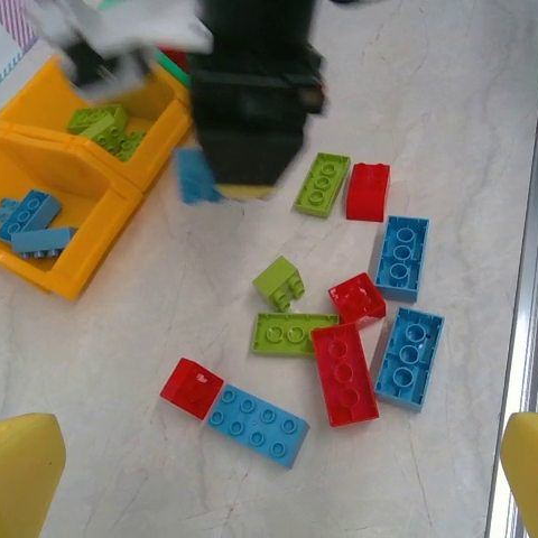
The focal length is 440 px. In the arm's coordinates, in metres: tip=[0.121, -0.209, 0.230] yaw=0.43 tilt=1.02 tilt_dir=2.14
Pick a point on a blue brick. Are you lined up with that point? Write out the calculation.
Blue brick: pixel (251, 420)
Going straight down, the gripper lands at: (358, 503)
Gap right in the image ≈ -0.065 m
Gap up in the image ≈ 0.050 m
Image right, in the arm's axes = (cos(yaw), sin(yaw)) = (cos(0.43), sin(0.43)) = (0.909, 0.417)
Image up, in the arm's axes = (-sin(yaw), cos(yaw)) = (-0.417, 0.909)
Move = gap right * image right + gap up * image up = -0.065 * (0.909, 0.417) + 0.050 * (-0.417, 0.909) = (-0.080, 0.018) m
Target = tip + move = (0.121, -0.209) + (-0.080, 0.018) = (0.041, -0.191) m
Distance to move = sqrt((-0.080)^2 + 0.018^2) = 0.082 m
Lined up (within 0.02 m)? 0.082 >= 0.02, so no
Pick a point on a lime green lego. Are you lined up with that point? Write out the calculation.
Lime green lego: pixel (318, 193)
Going straight down, the gripper lands at: (358, 503)
Gap right in the image ≈ -0.010 m
Gap up in the image ≈ 0.245 m
Image right, in the arm's axes = (cos(yaw), sin(yaw)) = (cos(0.43), sin(0.43)) = (0.909, 0.417)
Image up, in the arm's axes = (-sin(yaw), cos(yaw)) = (-0.417, 0.909)
Move = gap right * image right + gap up * image up = -0.010 * (0.909, 0.417) + 0.245 * (-0.417, 0.909) = (-0.111, 0.219) m
Target = tip + move = (0.121, -0.209) + (-0.111, 0.219) = (0.010, 0.010) m
Distance to move = sqrt((-0.111)^2 + 0.219^2) = 0.246 m
Lined up (within 0.02 m)? 0.246 >= 0.02, so no
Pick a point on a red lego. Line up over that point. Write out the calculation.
Red lego: pixel (350, 402)
Going straight down, the gripper lands at: (358, 503)
Gap right in the image ≈ 0.002 m
Gap up in the image ≈ 0.056 m
Image right, in the arm's axes = (cos(yaw), sin(yaw)) = (cos(0.43), sin(0.43)) = (0.909, 0.417)
Image up, in the arm's axes = (-sin(yaw), cos(yaw)) = (-0.417, 0.909)
Move = gap right * image right + gap up * image up = 0.002 * (0.909, 0.417) + 0.056 * (-0.417, 0.909) = (-0.022, 0.052) m
Target = tip + move = (0.121, -0.209) + (-0.022, 0.052) = (0.099, -0.157) m
Distance to move = sqrt((-0.022)^2 + 0.052^2) = 0.056 m
Lined up to begin with (within 0.02 m)? 0.056 >= 0.02, so no
